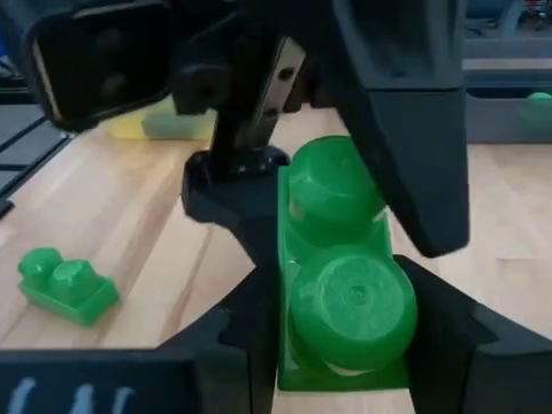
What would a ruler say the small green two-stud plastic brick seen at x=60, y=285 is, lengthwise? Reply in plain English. Somewhere around 2.6 inches.
